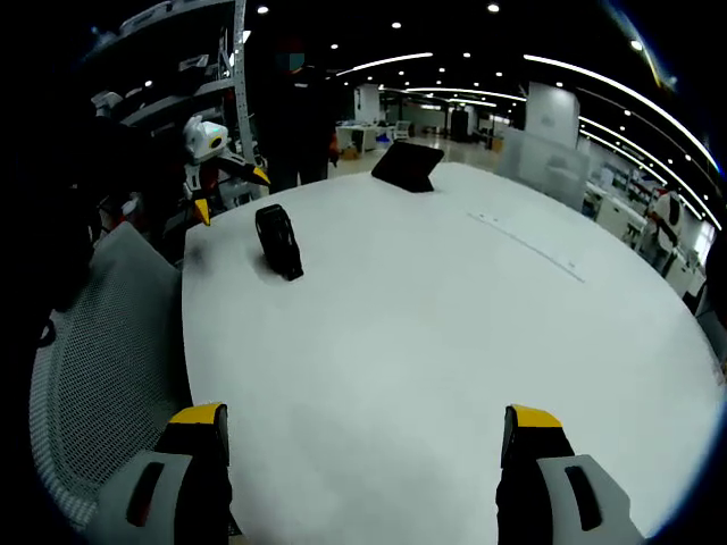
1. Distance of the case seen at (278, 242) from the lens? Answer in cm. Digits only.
31.7
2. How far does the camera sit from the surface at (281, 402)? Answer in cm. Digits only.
18.4
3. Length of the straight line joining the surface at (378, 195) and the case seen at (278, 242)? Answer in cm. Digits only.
28.6
